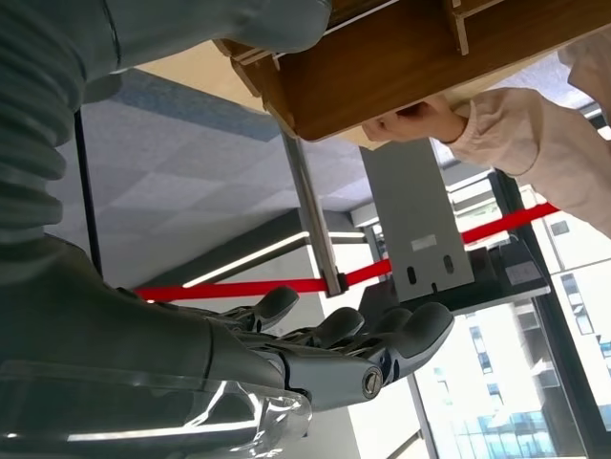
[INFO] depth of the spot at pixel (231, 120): 1.89m
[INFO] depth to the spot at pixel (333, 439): 3.02m
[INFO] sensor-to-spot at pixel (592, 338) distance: 2.93m
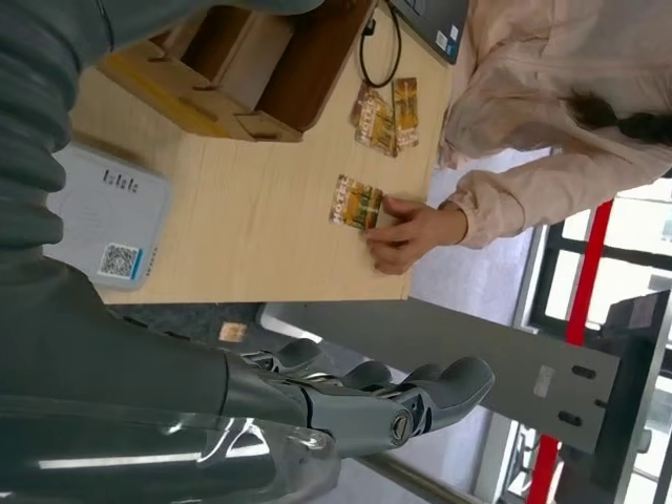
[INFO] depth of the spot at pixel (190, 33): 0.27m
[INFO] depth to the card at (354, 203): 0.53m
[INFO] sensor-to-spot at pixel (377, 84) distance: 0.51m
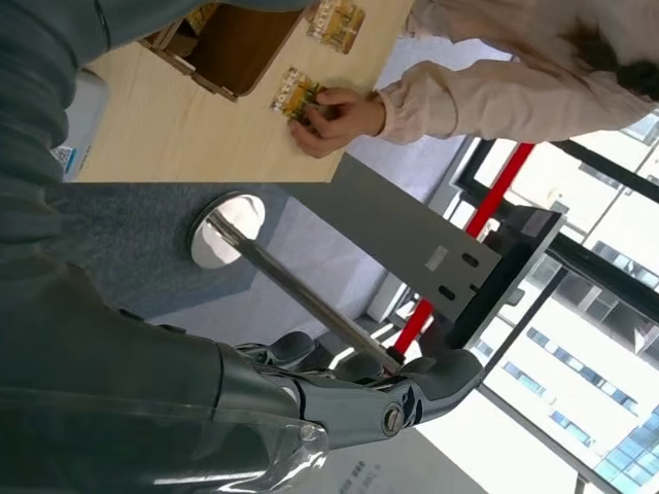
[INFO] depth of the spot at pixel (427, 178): 3.20m
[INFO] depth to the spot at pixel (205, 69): 0.30m
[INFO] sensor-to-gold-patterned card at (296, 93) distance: 0.53m
